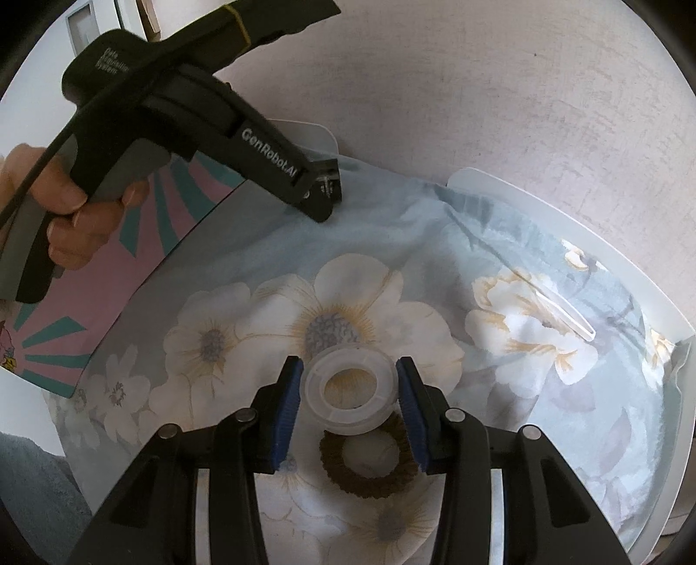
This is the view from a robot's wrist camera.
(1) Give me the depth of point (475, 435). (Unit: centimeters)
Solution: approximately 6.7 centimeters
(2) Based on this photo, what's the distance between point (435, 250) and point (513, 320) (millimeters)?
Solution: approximately 67 millimeters
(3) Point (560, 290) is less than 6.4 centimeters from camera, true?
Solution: no
